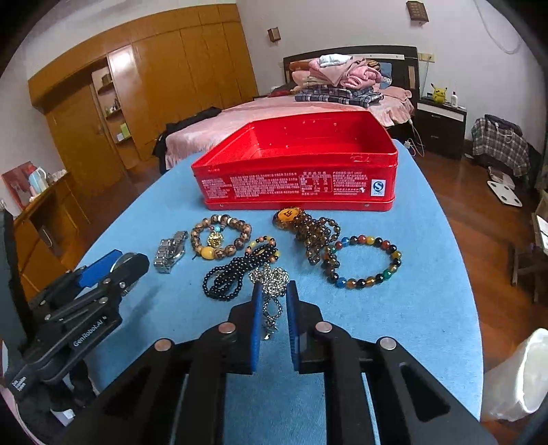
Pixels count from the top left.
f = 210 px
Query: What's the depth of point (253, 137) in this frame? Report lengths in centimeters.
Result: Approximately 40.5 centimeters.
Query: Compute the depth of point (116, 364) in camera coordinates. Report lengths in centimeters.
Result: Approximately 12.5 centimeters.
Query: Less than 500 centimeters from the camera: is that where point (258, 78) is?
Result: Yes.
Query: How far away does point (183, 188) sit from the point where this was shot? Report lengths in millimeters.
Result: Approximately 370 millimeters.
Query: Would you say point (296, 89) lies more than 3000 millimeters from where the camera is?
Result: No.
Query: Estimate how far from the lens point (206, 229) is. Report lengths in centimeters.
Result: Approximately 25.2 centimeters.
